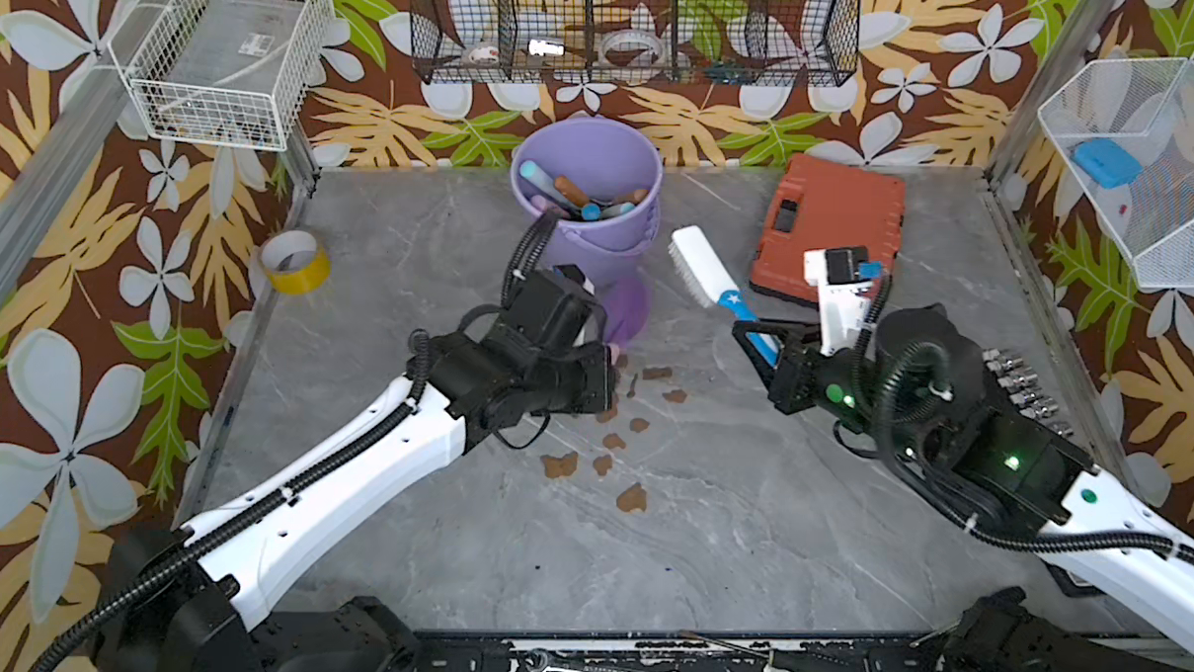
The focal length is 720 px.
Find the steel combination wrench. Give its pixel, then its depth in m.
(536, 664), 0.772 m
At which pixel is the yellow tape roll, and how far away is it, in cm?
(293, 262), 111.3 cm
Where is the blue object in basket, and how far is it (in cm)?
(1106, 161), 86.8 cm
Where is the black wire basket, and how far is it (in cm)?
(533, 2), 98.4 cm
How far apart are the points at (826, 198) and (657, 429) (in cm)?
46.2
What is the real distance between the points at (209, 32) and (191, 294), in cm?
33.5
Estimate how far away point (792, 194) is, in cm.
113.5
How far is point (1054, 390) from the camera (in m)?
0.980
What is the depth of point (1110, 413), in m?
0.996
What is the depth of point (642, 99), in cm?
114.9
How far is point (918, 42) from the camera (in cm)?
106.3
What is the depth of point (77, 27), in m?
0.734
